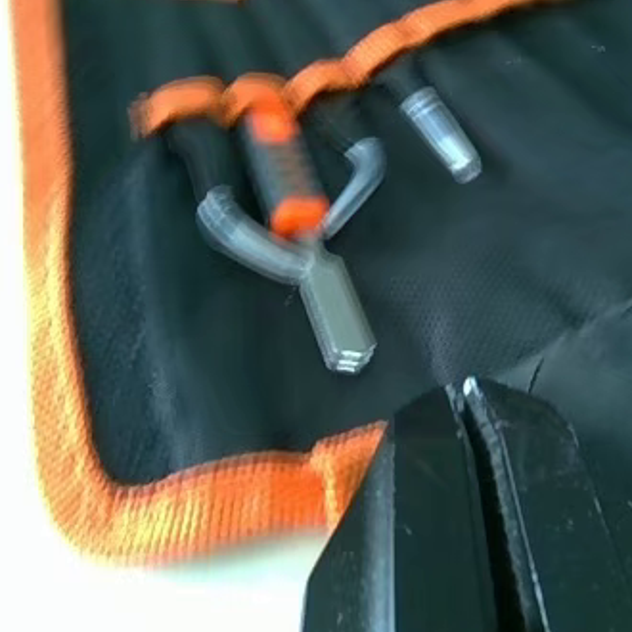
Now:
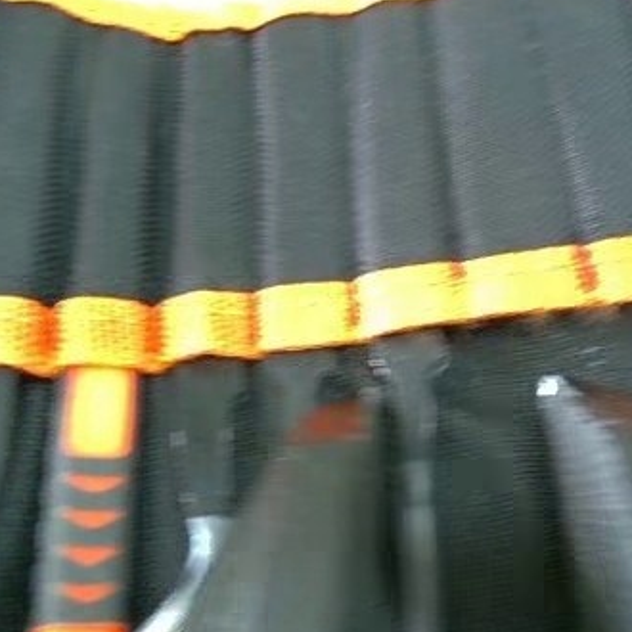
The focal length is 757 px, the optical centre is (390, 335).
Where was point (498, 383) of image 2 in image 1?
[498, 44]
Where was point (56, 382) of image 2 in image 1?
[239, 123]
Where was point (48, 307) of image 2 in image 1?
[222, 90]
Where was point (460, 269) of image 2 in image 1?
out of view
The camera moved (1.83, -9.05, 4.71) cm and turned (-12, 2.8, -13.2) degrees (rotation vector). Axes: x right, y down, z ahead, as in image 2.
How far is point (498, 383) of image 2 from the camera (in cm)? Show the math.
Same point in image 1: (498, 44)
Lens distortion: small
Without the rotation = (498, 44) rotated by (12, -2.8, 13.2) degrees = (559, -119)
Parallax in y = -119 − 383 = -502 px
Pixels from centre = -119 − 335 = -454 px
Depth = (focal length × move down − pixels from centre × move ahead) ÷ parallax = (757 × (-9.05) − (-454) × 4.71) ÷ (-502) = (-6850.85 − (-2138.34)) ÷ (-502) = -4712.51 ÷ (-502) = 9.4 cm
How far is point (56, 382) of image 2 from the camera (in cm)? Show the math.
Same point in image 1: (239, 123)
Lens distortion: small
Without the rotation = (239, 123) rotated by (12, -2.8, 13.2) degrees = (262, -101)
Parallax in y = -101 − 382 = -483 px
Pixels from centre = -101 − 335 = -436 px
Depth = (focal length × move down − pixels from centre × move ahead) ÷ parallax = (757 × (-9.05) − (-436) × 4.71) ÷ (-483) = (-6850.85 − (-2053.56)) ÷ (-483) = -4797.29 ÷ (-483) = 9.9 cm
